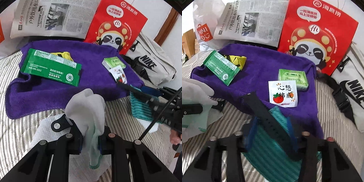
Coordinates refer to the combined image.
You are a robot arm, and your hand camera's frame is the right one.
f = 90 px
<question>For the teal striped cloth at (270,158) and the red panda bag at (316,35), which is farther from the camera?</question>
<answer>red panda bag</answer>
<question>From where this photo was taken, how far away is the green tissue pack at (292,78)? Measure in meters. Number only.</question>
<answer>0.205</answer>
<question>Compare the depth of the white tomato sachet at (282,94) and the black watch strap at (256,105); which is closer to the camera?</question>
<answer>black watch strap</answer>
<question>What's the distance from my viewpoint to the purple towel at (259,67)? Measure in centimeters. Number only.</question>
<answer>25.8</answer>
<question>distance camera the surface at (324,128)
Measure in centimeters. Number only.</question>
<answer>16.9</answer>
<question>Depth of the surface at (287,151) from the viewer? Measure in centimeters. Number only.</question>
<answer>8.9</answer>
